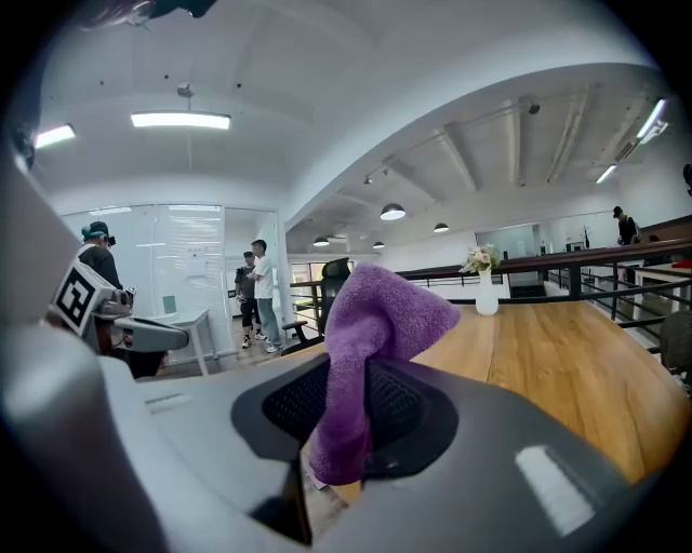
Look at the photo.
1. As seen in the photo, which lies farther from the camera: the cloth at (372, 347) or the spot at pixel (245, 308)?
Farther: the spot at pixel (245, 308)
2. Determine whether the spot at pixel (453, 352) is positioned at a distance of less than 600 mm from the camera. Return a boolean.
True
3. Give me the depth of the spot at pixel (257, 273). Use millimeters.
Maybe 2404 mm.
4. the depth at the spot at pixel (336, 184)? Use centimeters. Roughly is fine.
That's 187 cm.
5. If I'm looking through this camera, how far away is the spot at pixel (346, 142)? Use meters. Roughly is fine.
Close to 1.58 m.
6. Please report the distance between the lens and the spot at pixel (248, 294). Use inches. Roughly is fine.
Approximately 105 in.
